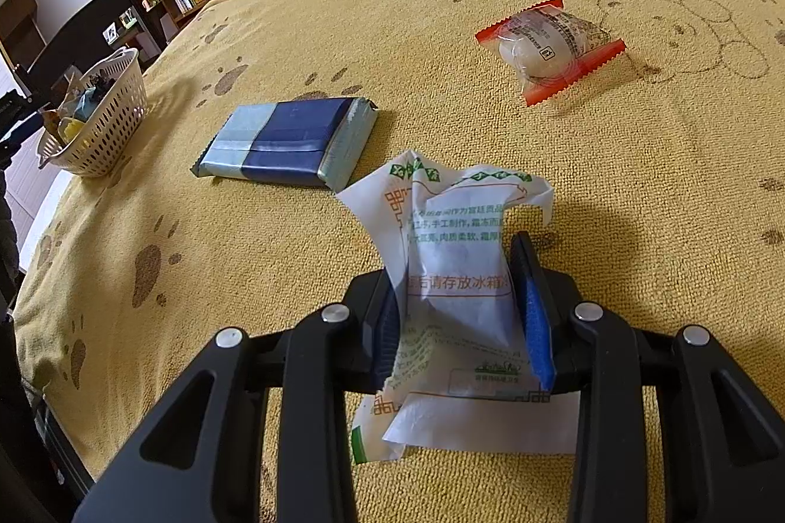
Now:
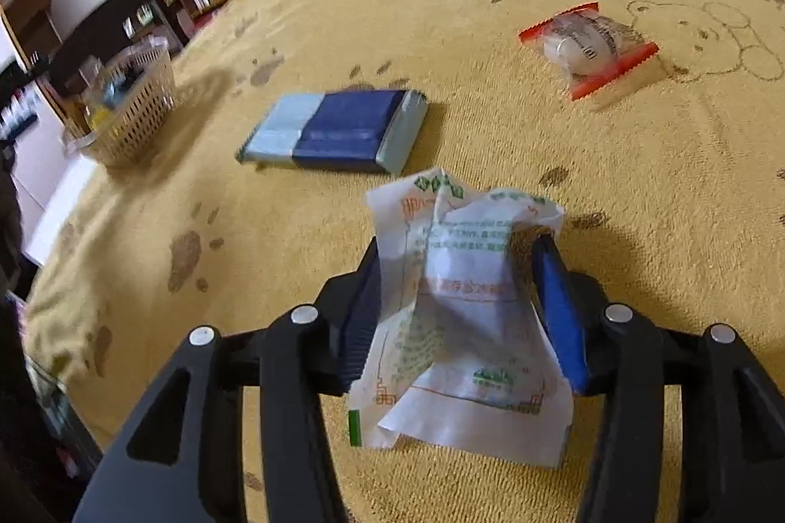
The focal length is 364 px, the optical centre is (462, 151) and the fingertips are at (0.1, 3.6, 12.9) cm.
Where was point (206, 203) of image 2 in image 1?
[166, 217]
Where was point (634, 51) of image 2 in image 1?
[598, 50]
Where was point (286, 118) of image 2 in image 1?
[239, 129]
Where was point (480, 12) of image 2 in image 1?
[441, 12]
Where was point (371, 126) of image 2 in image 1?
[317, 137]
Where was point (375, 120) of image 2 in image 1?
[320, 131]
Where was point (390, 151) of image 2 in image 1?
[333, 164]
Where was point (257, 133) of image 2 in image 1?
[212, 145]
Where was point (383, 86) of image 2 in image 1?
[336, 94]
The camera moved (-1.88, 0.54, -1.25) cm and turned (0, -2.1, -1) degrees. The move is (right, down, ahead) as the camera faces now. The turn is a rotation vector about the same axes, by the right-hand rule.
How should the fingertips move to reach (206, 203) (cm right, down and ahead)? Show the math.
In image 1: (166, 217)
Lens distortion: too large to triangulate
Estimated depth ≈ 20.5 cm
Right of the camera ≈ -17.8 cm
Down from the camera ≈ 3.6 cm
From the fingertips = (right, down, depth) - fingertips = (-17.8, 3.6, 20.5) - (0.1, 3.6, 12.9) = (-17.9, 0.0, 7.6) cm
Would closing now pinch that exact spot? no
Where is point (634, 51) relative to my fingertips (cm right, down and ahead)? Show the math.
In image 1: (598, 50)
Lens distortion: too large to triangulate
Estimated depth ≈ 17.2 cm
Right of the camera ≈ 9.1 cm
Down from the camera ≈ -5.3 cm
From the fingertips = (right, down, depth) - fingertips = (9.1, -5.3, 17.2) - (0.1, 3.6, 12.9) = (9.0, -8.9, 4.3) cm
Would closing now pinch that exact spot? no
